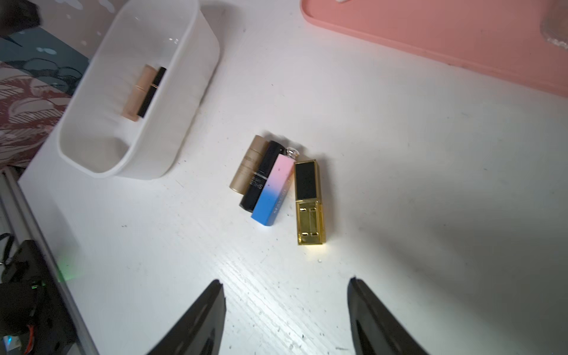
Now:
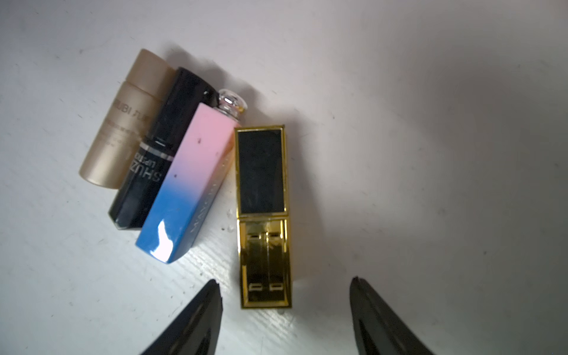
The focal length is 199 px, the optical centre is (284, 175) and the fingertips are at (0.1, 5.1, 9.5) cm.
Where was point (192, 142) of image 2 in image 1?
[275, 170]
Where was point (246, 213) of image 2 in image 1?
[299, 199]
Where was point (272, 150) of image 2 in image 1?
[311, 170]
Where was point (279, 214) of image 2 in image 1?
[314, 198]
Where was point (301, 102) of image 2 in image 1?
[326, 150]
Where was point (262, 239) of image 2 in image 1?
[307, 211]
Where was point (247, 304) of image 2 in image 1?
[300, 243]
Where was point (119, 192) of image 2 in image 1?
[244, 195]
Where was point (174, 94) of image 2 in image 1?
[268, 151]
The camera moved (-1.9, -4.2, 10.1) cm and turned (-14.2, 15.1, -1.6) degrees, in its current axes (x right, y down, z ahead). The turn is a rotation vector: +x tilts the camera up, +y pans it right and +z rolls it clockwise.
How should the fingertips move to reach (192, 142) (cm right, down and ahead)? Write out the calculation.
Same point in image 1: (275, 170)
Lens distortion: small
Without the rotation = (275, 170) rotated by (14.2, -15.1, 1.6) degrees = (220, 116)
Shift in x = 220 - 192 = 28 px
Pixels from centre = 220 - 284 = -64 px
Depth = (focal length * move right - pixels from centre * move ahead) / shift = (199 * (-1.9) - (-64) * 10.1) / 28 = (-378.1 - (-646.4)) / 28 = 268.3 / 28 = 9.6 cm
Right of the camera = (x - centre x) * depth / focal length = (192 - 284) * 9.6 / 199 = -4.4 cm
Down from the camera = (y - centre y) * depth / focal length = (142 - 175) * 9.6 / 199 = -1.6 cm
Offset = (right, down, depth) - fingertips = (-4.4, -1.6, 9.6) - (0.1, 5.1, 9.5) = (-4.5, -6.7, 0.1) cm
If I closed now, would that point be between the fingertips? no
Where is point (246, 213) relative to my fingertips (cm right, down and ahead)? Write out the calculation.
Same point in image 1: (299, 199)
Lens distortion: small
Without the rotation = (299, 199) rotated by (14.2, -15.1, 1.6) degrees = (246, 149)
Shift in y = 149 - 213 = -64 px
Pixels from centre = 149 - 175 = -26 px
Depth = (focal length * move down - pixels from centre * move ahead) / shift = (199 * (-4.2) - (-26) * 10.1) / (-64) = (-835.8 - (-262.6)) / (-64) = -573.2 / (-64) = 9.0 cm
Right of the camera = (x - centre x) * depth / focal length = (246 - 284) * 9.0 / 199 = -1.7 cm
Down from the camera = (y - centre y) * depth / focal length = (213 - 175) * 9.0 / 199 = 1.7 cm
Offset = (right, down, depth) - fingertips = (-1.7, 1.7, 9.0) - (0.1, 5.1, 9.5) = (-1.8, -3.4, -0.5) cm
If I closed now, would that point be between the fingertips? no
